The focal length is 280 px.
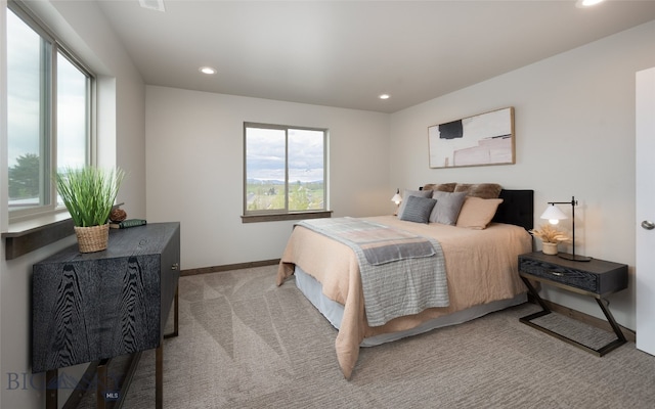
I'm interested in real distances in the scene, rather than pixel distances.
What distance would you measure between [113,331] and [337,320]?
1.59m

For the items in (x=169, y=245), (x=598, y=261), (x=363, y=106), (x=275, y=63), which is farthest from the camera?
(x=363, y=106)

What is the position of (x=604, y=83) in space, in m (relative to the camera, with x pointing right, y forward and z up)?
(2.40, 2.44, 1.05)

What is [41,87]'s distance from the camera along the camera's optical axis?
5.15 ft

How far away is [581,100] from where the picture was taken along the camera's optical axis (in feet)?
8.48

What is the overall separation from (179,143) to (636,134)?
463cm

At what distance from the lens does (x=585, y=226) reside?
2578 mm

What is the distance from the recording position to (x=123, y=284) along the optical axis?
50.7 inches

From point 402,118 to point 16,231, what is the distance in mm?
4761

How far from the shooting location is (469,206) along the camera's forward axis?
3.19m

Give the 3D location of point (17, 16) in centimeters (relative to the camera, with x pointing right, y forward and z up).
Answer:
(-149, 135, 90)

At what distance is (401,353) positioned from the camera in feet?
6.86

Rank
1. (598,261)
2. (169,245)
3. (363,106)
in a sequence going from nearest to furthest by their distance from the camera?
(169,245) < (598,261) < (363,106)

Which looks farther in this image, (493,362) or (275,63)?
(275,63)

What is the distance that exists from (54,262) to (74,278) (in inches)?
4.5

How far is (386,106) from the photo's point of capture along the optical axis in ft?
15.3

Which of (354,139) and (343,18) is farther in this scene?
(354,139)

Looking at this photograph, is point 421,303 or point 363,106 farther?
point 363,106

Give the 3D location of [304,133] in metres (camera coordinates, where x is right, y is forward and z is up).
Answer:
(-0.38, 4.60, 1.16)

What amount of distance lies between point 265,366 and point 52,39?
7.88 ft

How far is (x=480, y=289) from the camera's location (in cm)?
246

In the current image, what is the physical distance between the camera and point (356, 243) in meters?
2.29

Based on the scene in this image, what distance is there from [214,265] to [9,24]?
3.17 m
